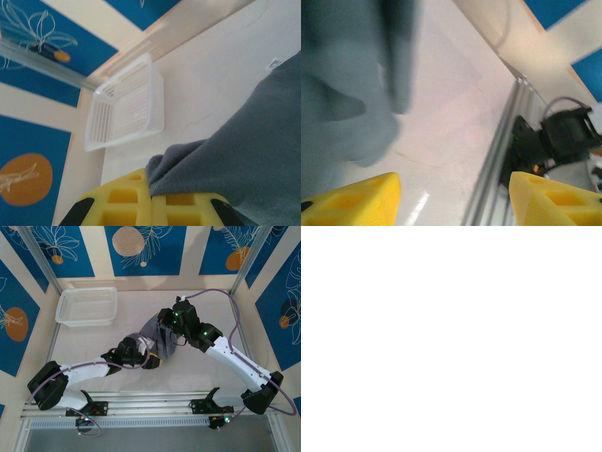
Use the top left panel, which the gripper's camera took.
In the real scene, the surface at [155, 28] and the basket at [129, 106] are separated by 29 cm, point to point.
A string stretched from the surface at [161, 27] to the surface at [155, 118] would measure 28 cm.
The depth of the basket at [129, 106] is 72 cm.
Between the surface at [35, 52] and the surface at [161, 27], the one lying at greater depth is the surface at [35, 52].
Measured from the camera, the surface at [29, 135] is 64 cm away.
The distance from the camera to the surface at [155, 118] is 50 cm.
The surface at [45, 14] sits 54 cm from the camera.
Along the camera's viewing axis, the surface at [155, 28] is 57 cm out.
